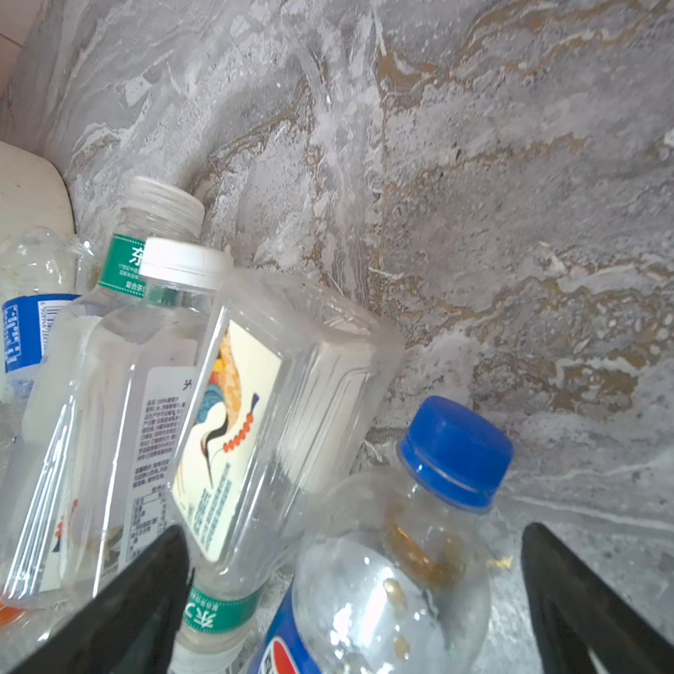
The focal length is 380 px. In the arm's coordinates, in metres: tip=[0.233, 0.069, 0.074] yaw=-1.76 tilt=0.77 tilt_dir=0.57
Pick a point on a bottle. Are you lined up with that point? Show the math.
Bottle: at (385, 607)
Going straight down, the gripper lands at: (386, 517)
Gap right in the image ≈ 0.002 m
Gap up in the image ≈ -0.021 m
Image right, in the arm's axes = (cos(yaw), sin(yaw)) = (cos(-1.76), sin(-1.76)) = (-0.188, -0.982)
Image up, in the arm's axes = (-sin(yaw), cos(yaw)) = (0.982, -0.188)
Move = gap right × image right + gap up × image up = 0.002 × (-0.188, -0.982) + (-0.021) × (0.982, -0.188) = (-0.021, 0.002) m
New position = tip + move = (0.233, 0.069) + (-0.021, 0.002) = (0.212, 0.071) m
Length of the move = √((-0.021)² + 0.002²) = 0.021 m
Lined up (within 0.02 m)? 0.021 ≥ 0.02, so no
